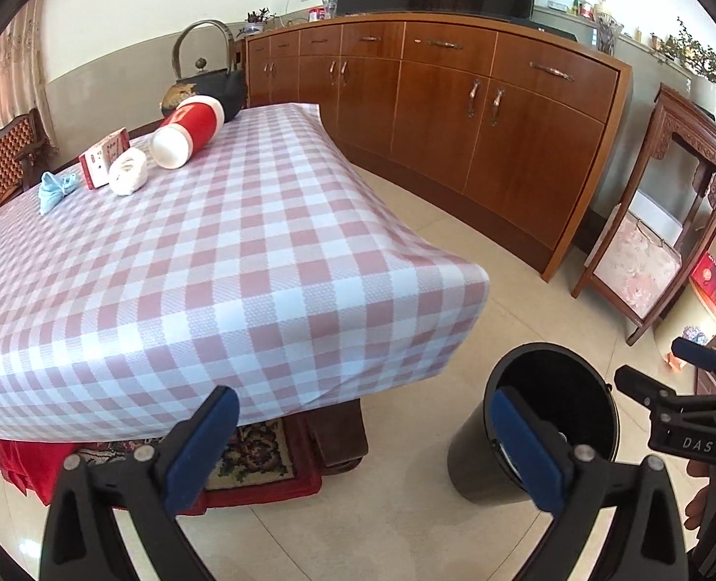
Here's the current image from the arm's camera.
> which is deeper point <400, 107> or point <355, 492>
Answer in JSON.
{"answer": "point <400, 107>"}
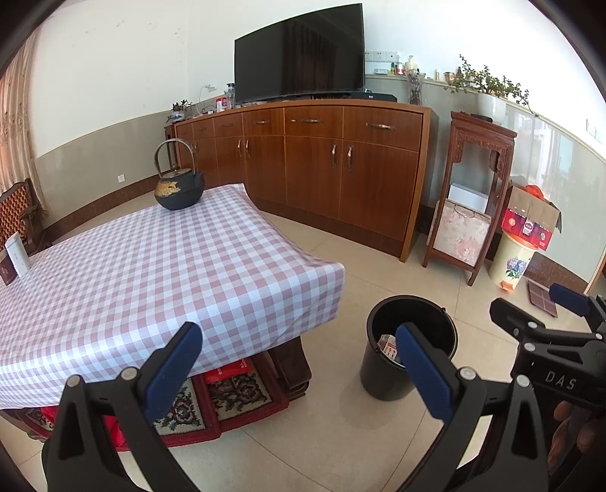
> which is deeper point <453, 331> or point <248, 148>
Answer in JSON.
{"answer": "point <248, 148>"}
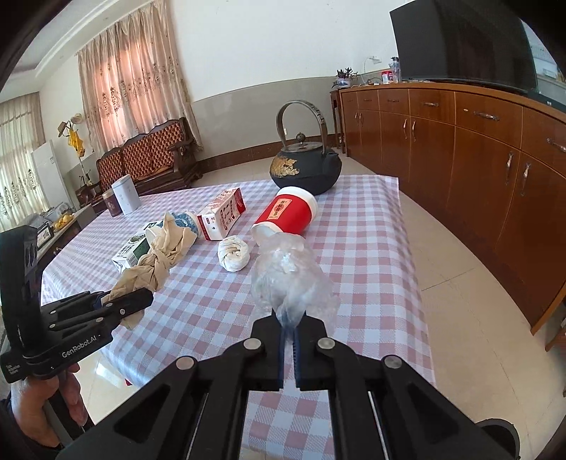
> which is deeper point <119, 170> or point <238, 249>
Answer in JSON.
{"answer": "point <119, 170>"}
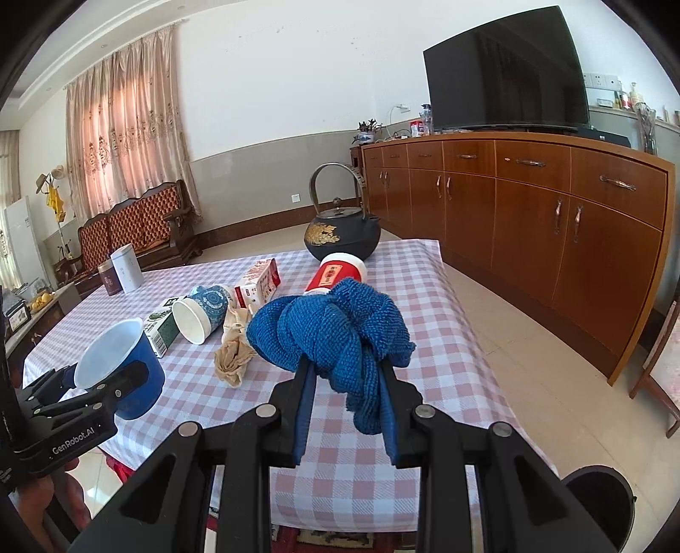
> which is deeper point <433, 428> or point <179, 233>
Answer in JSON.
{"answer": "point <179, 233>"}
